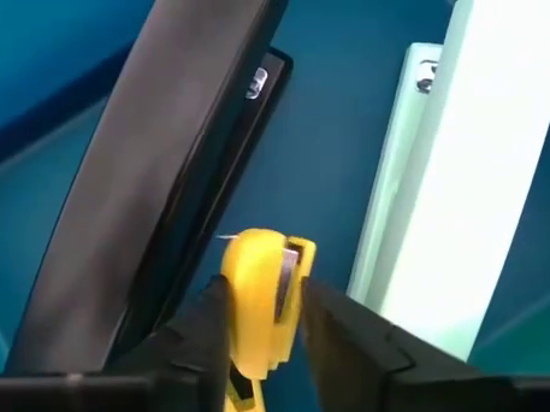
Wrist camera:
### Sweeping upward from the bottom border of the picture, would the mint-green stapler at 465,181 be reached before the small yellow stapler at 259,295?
No.

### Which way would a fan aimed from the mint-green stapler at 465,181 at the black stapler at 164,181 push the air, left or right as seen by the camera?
Left.

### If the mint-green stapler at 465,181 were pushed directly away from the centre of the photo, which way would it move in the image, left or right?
Right.

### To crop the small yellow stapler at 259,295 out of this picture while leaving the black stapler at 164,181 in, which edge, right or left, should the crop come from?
Right.

